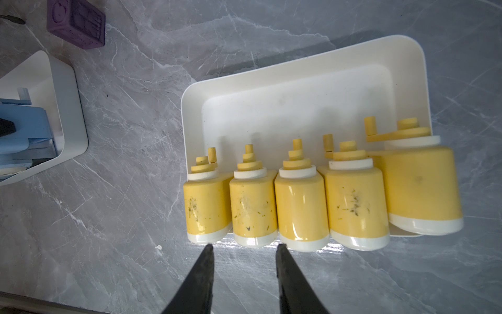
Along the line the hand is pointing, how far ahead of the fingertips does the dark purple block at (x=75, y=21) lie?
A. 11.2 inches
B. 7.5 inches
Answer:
A.
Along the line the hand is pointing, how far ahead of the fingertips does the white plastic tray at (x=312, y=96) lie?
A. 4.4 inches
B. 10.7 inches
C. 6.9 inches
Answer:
C.
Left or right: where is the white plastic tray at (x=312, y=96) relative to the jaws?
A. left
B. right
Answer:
B.
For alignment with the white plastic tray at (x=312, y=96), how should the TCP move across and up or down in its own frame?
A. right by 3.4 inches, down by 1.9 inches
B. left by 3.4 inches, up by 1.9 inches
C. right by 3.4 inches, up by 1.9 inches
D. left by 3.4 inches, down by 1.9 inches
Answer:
C.
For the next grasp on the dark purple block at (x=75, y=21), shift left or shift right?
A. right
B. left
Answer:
B.
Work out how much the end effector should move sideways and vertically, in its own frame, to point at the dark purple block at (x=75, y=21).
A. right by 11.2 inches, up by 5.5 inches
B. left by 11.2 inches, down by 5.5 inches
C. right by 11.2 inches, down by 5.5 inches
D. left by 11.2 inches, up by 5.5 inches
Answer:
D.
